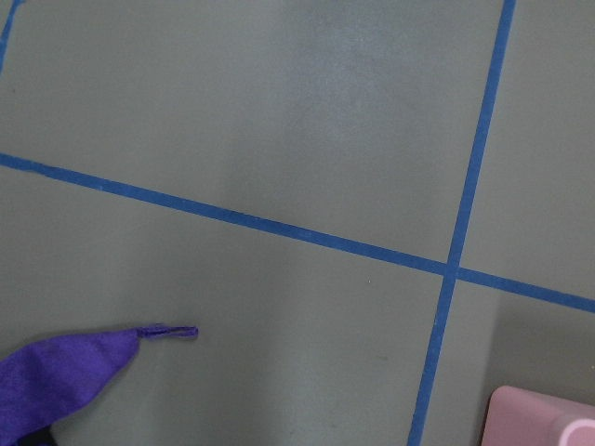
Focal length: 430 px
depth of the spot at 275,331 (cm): 33.5
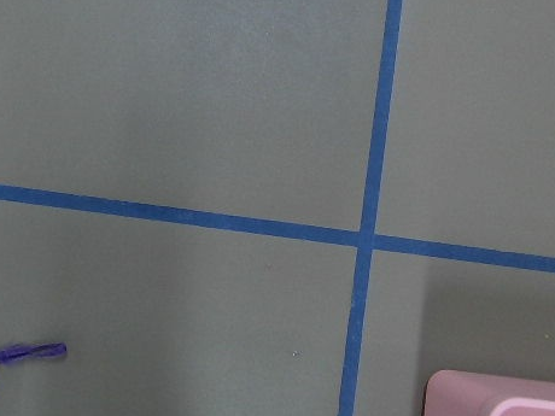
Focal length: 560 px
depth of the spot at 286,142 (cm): 37.0
